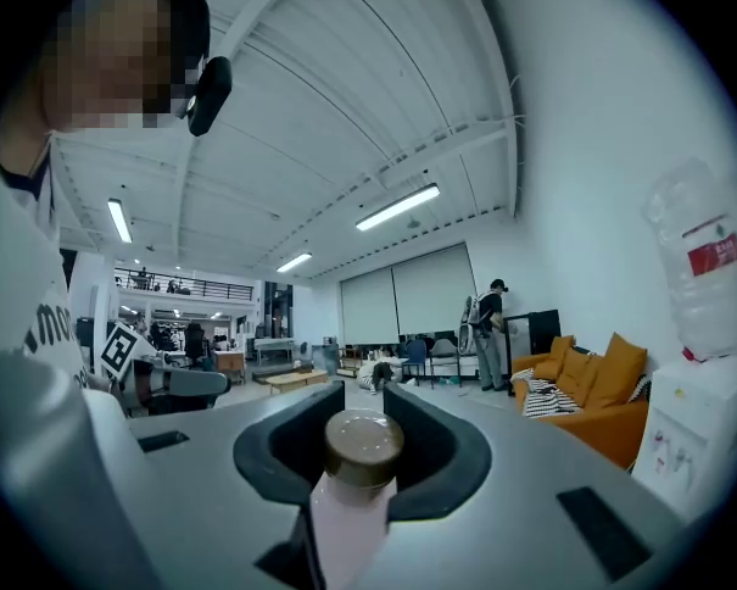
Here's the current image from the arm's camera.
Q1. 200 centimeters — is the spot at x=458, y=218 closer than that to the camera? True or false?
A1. false

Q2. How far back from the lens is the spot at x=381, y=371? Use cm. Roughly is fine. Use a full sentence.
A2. The spot at x=381, y=371 is at a depth of 326 centimeters.

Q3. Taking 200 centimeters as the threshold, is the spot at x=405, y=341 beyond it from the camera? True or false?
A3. true

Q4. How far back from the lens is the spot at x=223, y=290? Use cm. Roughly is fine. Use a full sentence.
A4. Seen from the camera, the spot at x=223, y=290 lies at a depth of 569 centimeters.

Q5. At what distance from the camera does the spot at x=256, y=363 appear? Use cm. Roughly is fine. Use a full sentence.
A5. The spot at x=256, y=363 is at a depth of 512 centimeters.

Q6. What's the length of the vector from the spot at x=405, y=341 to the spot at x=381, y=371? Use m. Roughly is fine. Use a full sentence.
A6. Between the spot at x=405, y=341 and the spot at x=381, y=371, the distance is 1.07 meters.

